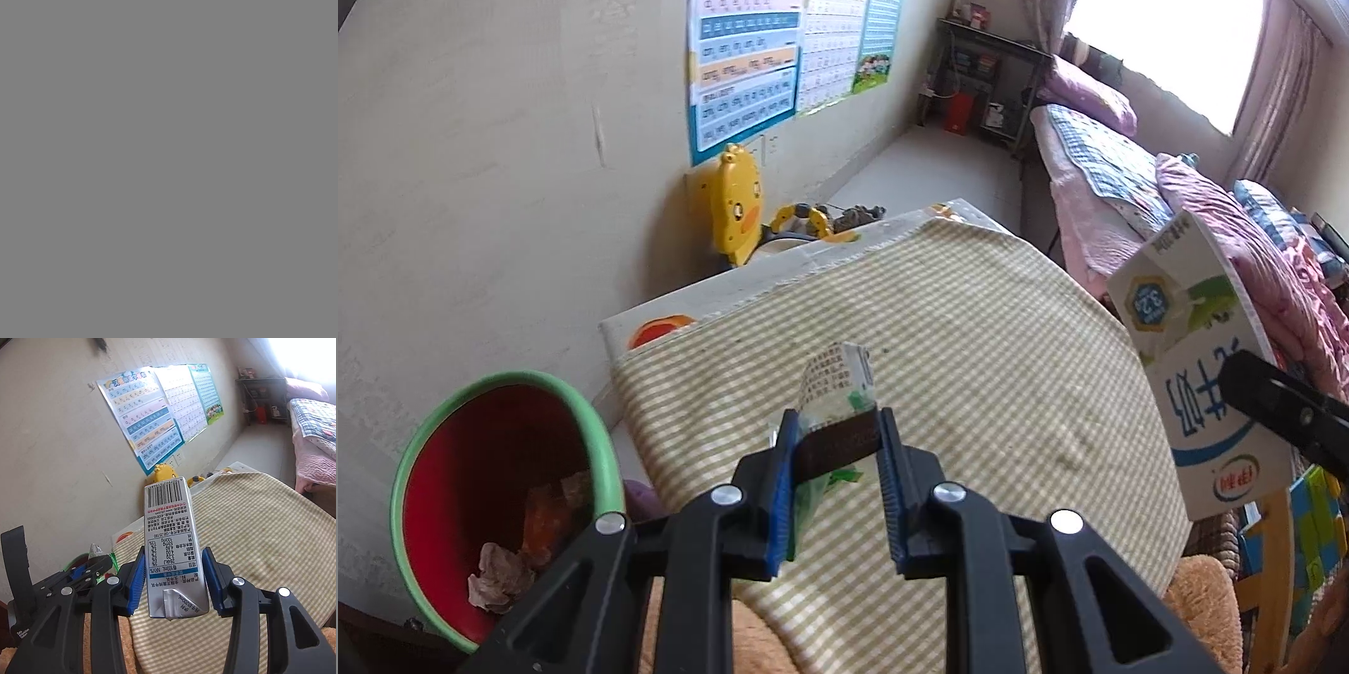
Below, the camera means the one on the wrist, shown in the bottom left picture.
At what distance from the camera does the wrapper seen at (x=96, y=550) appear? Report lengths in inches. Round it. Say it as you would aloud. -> Eight inches
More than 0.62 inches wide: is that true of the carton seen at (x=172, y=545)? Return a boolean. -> True
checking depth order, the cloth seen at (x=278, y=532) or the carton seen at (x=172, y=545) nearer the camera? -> The carton
